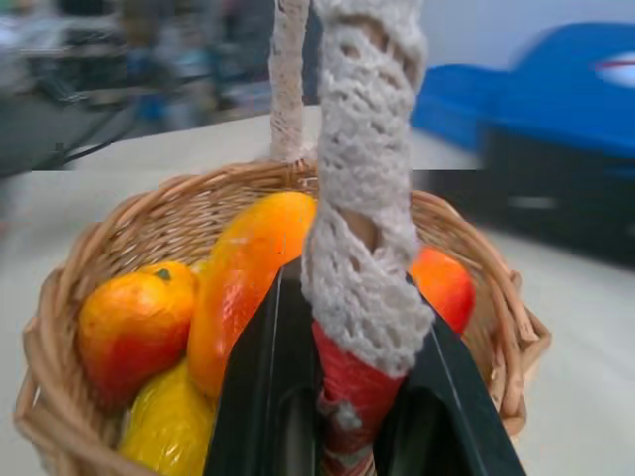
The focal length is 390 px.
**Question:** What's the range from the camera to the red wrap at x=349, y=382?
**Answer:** Approx. 58 mm.

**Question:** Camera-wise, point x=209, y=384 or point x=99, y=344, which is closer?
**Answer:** Point x=209, y=384.

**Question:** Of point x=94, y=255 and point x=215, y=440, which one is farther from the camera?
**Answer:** Point x=94, y=255.

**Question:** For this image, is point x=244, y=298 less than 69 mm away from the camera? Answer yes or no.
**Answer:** No.

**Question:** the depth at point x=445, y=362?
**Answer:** Approx. 61 mm.

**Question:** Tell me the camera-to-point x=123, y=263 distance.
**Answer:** Approx. 212 mm.

